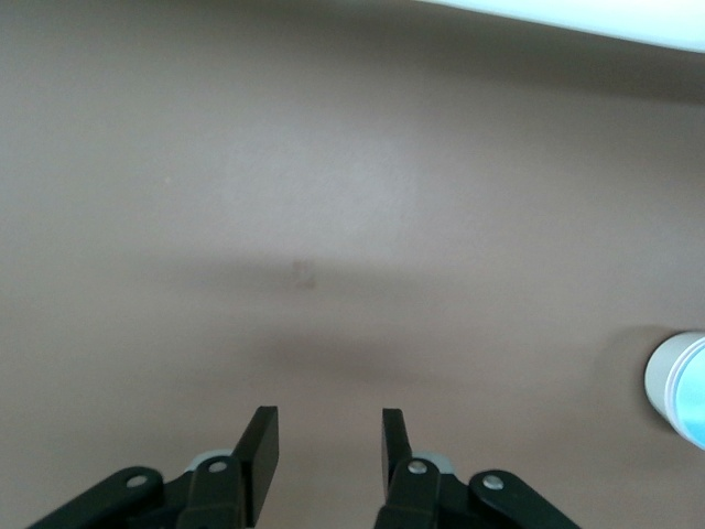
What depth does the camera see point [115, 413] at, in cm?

It's roughly 43.5 centimetres from the lens.

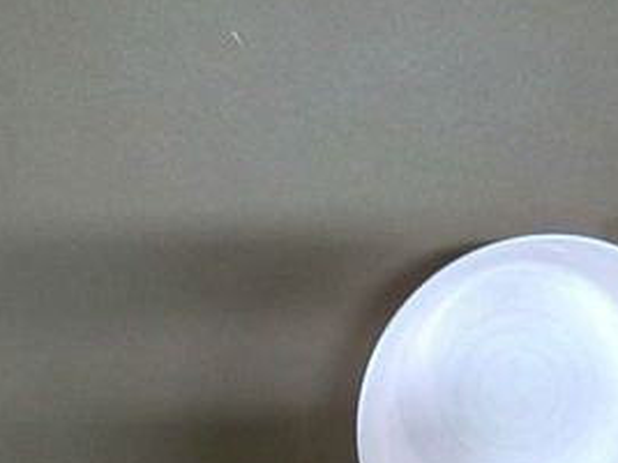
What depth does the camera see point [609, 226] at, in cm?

It's roughly 31.6 centimetres from the lens.

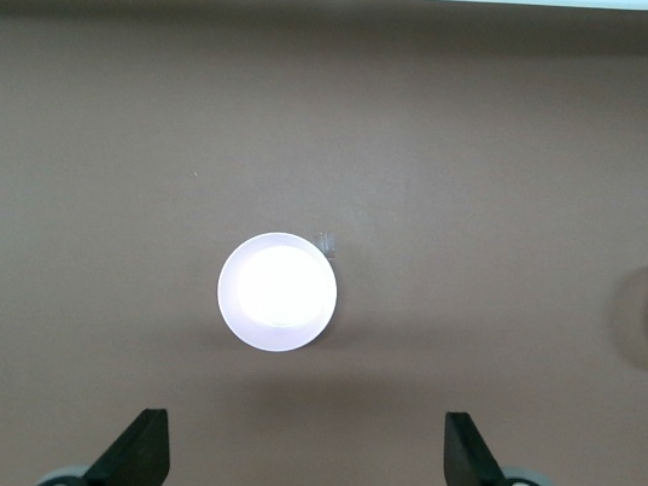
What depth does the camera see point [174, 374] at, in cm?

It's roughly 51.5 centimetres from the lens.

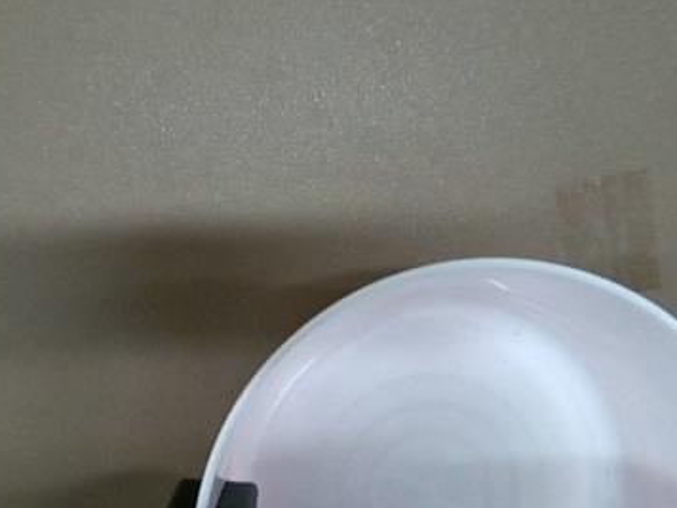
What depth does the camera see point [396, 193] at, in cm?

It's roughly 17.9 centimetres from the lens.

